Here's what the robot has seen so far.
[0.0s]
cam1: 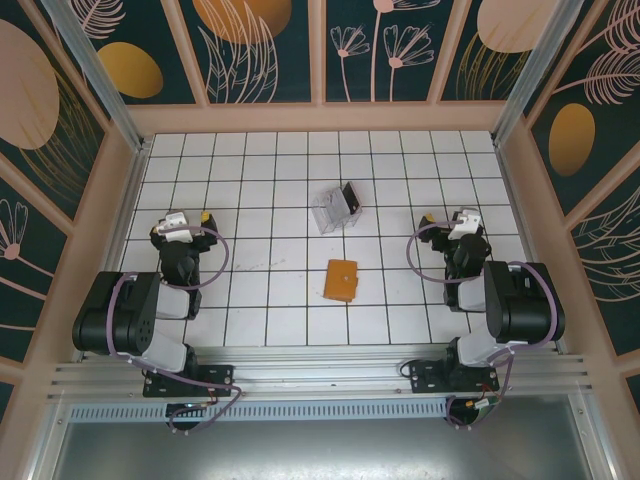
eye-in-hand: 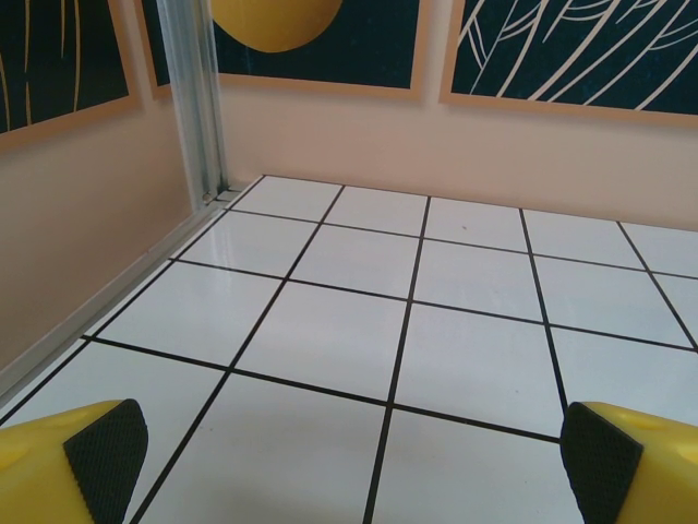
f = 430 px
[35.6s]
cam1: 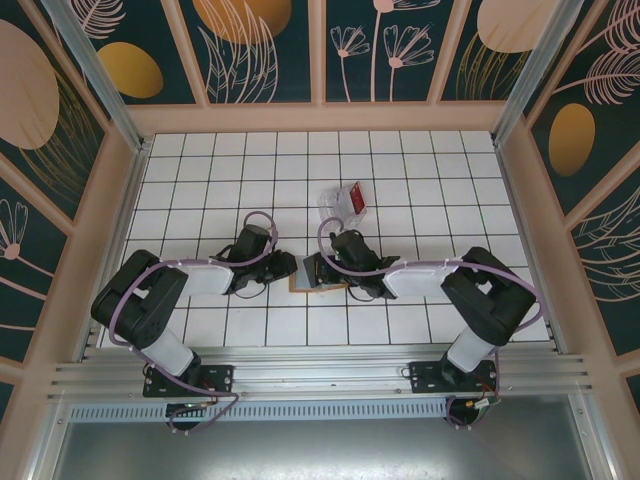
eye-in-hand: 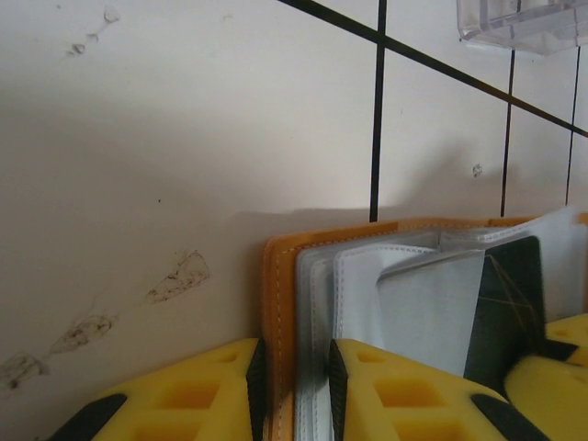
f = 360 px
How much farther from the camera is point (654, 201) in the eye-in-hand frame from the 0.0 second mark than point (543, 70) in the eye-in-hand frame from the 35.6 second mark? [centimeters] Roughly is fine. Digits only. 25
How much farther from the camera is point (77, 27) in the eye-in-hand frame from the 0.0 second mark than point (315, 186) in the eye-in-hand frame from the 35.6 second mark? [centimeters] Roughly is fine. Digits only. 24
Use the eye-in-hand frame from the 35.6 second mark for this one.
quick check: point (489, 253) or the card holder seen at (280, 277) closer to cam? card holder seen at (280, 277)
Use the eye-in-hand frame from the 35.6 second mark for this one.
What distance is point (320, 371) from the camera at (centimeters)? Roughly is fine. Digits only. 10
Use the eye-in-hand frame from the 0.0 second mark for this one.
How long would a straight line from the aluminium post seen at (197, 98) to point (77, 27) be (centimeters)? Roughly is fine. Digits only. 14
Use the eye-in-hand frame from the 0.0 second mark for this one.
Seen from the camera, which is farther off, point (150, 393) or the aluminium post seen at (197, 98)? aluminium post seen at (197, 98)
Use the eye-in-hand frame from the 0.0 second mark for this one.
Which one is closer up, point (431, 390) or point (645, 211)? point (431, 390)
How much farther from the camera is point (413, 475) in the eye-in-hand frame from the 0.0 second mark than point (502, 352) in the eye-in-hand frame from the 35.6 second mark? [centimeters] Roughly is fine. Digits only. 8
